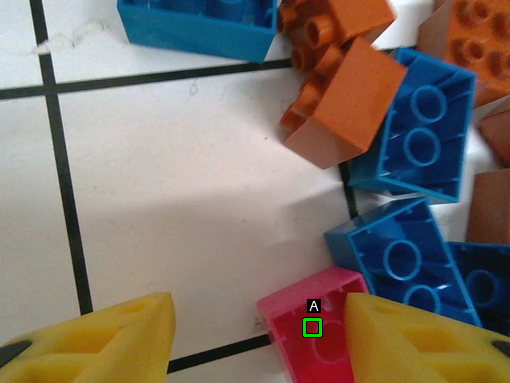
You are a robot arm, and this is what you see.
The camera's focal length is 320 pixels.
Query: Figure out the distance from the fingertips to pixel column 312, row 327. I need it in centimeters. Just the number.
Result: 1.9
